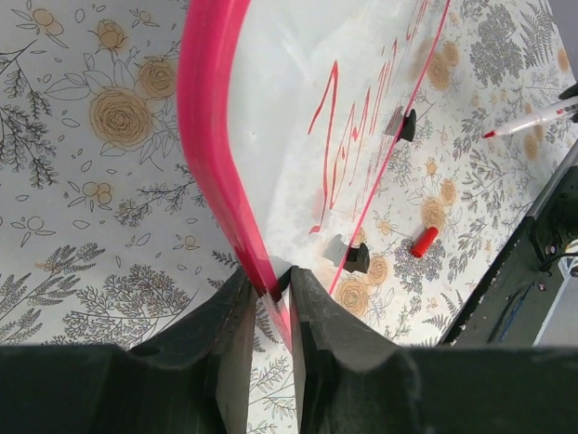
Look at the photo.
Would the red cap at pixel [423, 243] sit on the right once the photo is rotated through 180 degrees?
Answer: no
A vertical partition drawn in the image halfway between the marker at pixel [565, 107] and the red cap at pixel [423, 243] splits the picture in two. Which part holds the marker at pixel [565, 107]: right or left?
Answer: right
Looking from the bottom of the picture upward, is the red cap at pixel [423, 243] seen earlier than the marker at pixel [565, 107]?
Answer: yes
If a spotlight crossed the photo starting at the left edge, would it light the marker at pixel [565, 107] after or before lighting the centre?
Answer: after
